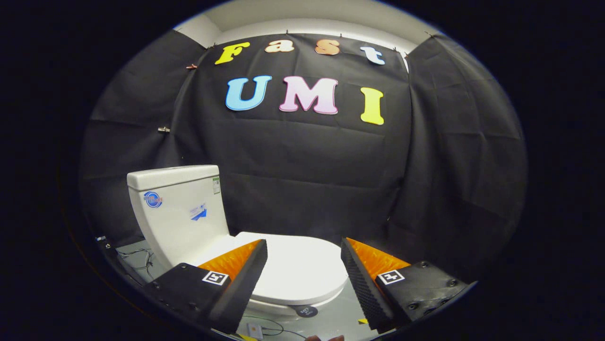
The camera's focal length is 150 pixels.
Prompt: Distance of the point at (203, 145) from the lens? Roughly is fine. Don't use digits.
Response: Thirty-five inches.

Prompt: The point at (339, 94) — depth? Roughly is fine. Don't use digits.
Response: Thirty-four inches.

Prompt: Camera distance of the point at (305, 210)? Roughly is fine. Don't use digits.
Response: Thirty-nine inches.

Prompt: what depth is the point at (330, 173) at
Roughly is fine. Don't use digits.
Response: Thirty-seven inches.

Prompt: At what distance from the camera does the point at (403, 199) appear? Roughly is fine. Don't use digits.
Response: Thirty-six inches.

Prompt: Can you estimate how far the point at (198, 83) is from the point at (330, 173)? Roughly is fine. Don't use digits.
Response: Fifty-six inches.

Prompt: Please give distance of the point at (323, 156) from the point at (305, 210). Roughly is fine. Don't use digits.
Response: Seventeen inches.

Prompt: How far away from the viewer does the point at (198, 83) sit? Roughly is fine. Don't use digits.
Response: Thirty-two inches.

